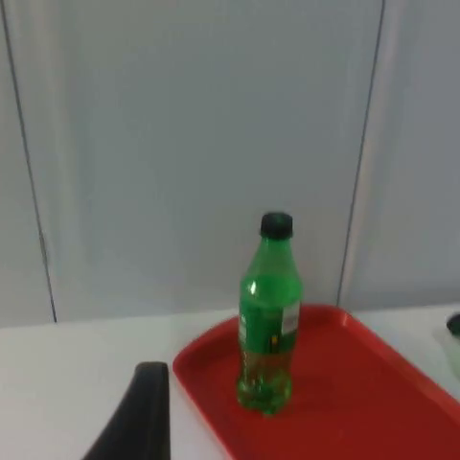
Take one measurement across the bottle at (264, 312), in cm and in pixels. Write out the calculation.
Real span ≈ 5.7 cm
Edges: (239, 310), (298, 315)
Apparent span = √((298 − 239)² + (315 − 310)²) = 59 px
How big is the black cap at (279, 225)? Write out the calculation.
Real span ≈ 2.7 cm
Edges: (261, 225), (291, 225)
Apparent span = 291 − 261 = 30 px
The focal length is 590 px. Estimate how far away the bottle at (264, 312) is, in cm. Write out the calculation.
Depth = focal length × real span ÷ apparent span = 590 × 5.7 ÷ 59 = 57.0 cm
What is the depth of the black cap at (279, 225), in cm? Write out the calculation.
Depth = focal length × real span ÷ apparent span = 590 × 2.7 ÷ 30 = 53.1 cm
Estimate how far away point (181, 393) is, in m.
0.67
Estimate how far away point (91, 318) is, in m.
0.79
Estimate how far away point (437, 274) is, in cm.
80.5
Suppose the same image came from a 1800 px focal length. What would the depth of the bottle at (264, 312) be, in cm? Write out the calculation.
Depth = focal length × real span ÷ apparent span = 1800 × 5.7 ÷ 59 = 173.9 cm
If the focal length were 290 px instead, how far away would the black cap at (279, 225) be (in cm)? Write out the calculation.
Depth = focal length × real span ÷ apparent span = 290 × 2.7 ÷ 30 = 26.1 cm
